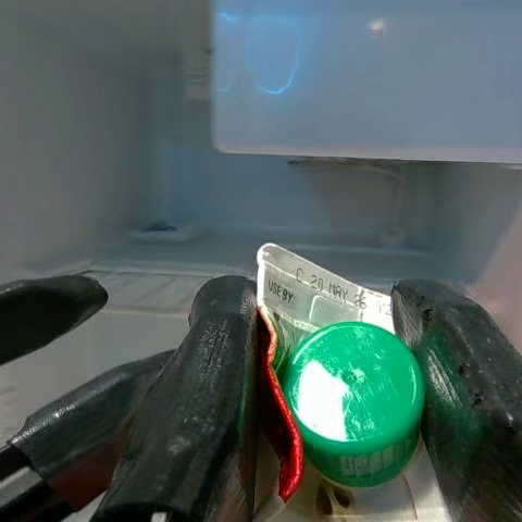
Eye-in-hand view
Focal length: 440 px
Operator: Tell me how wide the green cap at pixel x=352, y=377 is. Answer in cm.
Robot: 2.2 centimetres
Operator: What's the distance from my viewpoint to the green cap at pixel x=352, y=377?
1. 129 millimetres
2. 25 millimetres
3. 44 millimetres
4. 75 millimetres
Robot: 4. 75 millimetres
